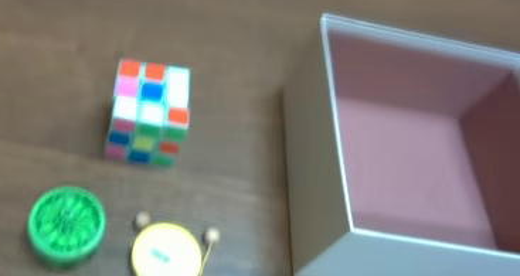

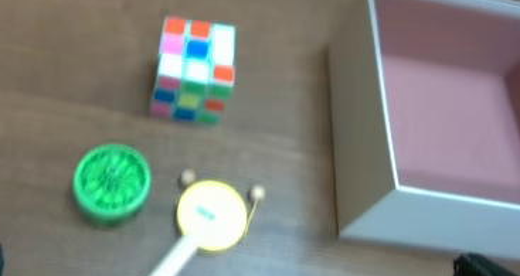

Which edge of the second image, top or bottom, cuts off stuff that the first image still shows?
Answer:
top
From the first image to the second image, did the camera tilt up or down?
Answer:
down
